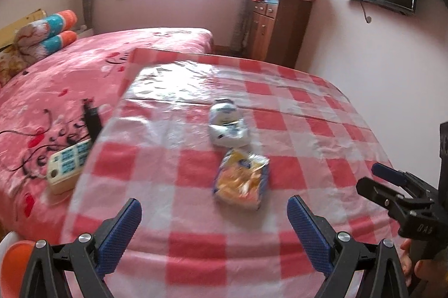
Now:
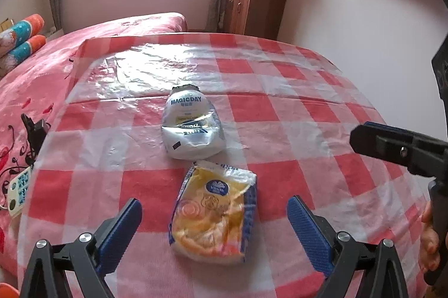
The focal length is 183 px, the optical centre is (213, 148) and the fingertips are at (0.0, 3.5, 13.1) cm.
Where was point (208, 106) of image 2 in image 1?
[240, 115]
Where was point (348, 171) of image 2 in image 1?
[335, 170]
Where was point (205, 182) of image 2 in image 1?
[238, 160]
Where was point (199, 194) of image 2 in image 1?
[234, 165]
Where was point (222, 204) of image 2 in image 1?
[247, 173]
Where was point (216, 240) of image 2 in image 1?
[243, 191]
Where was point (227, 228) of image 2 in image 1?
[250, 186]
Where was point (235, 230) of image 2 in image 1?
[255, 187]
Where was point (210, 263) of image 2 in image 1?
[238, 204]
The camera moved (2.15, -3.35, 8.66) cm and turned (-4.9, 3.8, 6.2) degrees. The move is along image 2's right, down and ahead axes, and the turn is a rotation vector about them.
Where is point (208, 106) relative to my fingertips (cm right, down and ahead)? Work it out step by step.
In image 1: (240, 115)
Lens distortion: small
With the camera's turn undone = (240, 115) rotated by (4.9, -3.8, -6.2) degrees = (224, 97)
Disparity in x = 224 − 208 = 16 px
Pixels from centre = 224 − 213 = 11 px
Depth = (focal length × move right − pixels from centre × move ahead) / disparity = (183 × 2.15 − 11 × 8.66) / 16 = (393.45 − 95.26) / 16 = 298.19 / 16 = 18.6 cm
Right of the camera = (x − centre x) × depth / focal length = (208 − 213) × 18.6 / 183 = -0.5 cm
Down from the camera = (y − centre y) × depth / focal length = (106 − 148) × 18.6 / 183 = -4.3 cm
Offset = (right, down, depth) − fingertips = (-0.5, -4.3, 18.6) − (0.0, 3.5, 13.1) = (-0.5, -7.8, 5.5) cm
Would closing now pinch that exact spot? no
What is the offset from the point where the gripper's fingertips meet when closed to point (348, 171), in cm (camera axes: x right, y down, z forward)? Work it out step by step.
In image 1: (335, 170)
Lens distortion: large, but it has little effect on this depth
With the camera's turn undone = (335, 170) rotated by (4.9, -3.8, -6.2) degrees = (319, 142)
Disparity in x = 319 − 348 = -29 px
Pixels from centre = 319 − 213 = 106 px
Depth = (focal length × move right − pixels from centre × move ahead) / disparity = (183 × 2.15 − 106 × 8.66) / (-29) = (393.45 − 917.96) / (-29) = -524.51 / (-29) = 18.1 cm
Right of the camera ≈ 16.8 cm
Down from the camera ≈ 2.9 cm
Offset = (right, down, depth) − fingertips = (16.8, 2.9, 18.1) − (0.0, 3.5, 13.1) = (16.8, -0.6, 5.0) cm
Would closing now pinch that exact spot? no
